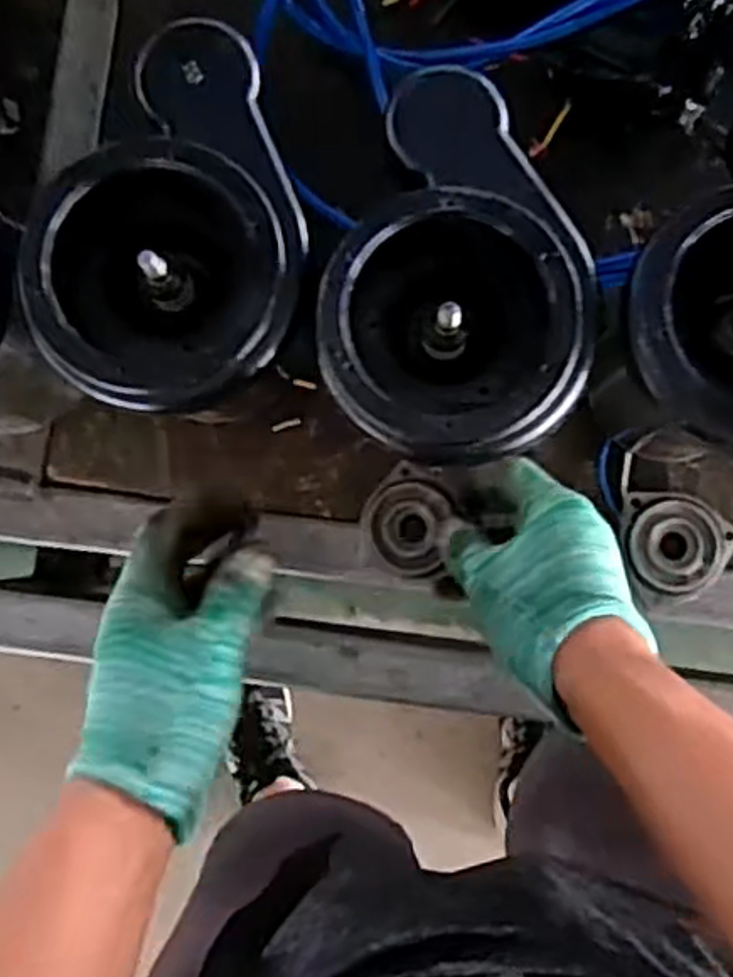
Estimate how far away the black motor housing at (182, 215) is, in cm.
44.3
